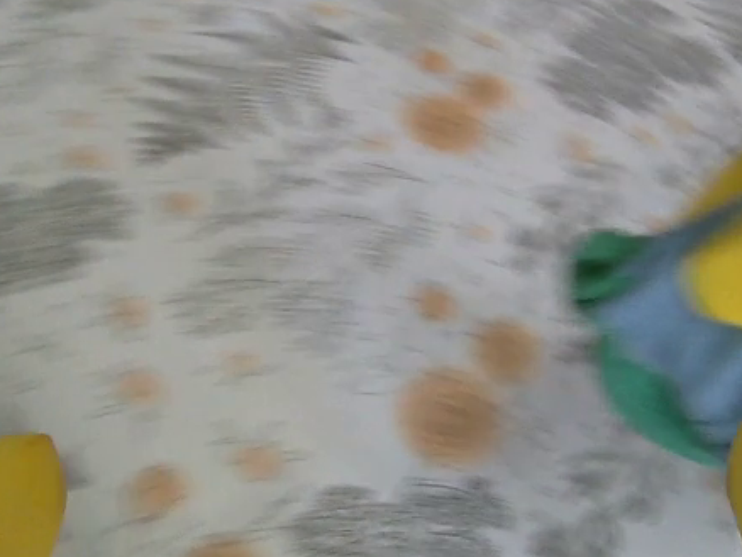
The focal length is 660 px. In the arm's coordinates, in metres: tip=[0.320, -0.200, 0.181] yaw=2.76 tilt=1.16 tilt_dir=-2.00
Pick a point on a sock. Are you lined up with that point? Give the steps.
Sock: pixel (676, 363)
Going straight down, the gripper lands: below the picture
Gap right in the picture ≈ 0.080 m
Gap up in the picture ≈ 0.046 m
Picture right, in the arm's axes = (cos(yaw), sin(yaw)) = (cos(2.76), sin(2.76)) = (-0.928, 0.372)
Picture up, in the arm's axes = (-sin(yaw), cos(yaw)) = (-0.372, -0.928)
Move = gap right * picture right + gap up * picture up = 0.080 * (-0.928, 0.372) + 0.046 * (-0.372, -0.928) = (-0.091, -0.013) m
Goal = tip + move = (0.320, -0.200) + (-0.091, -0.013) = (0.229, -0.213) m
Distance to move = sqrt((-0.091)^2 + (-0.013)^2) = 0.092 m
Lined up (within 0.02 m)? 0.092 >= 0.02, so no
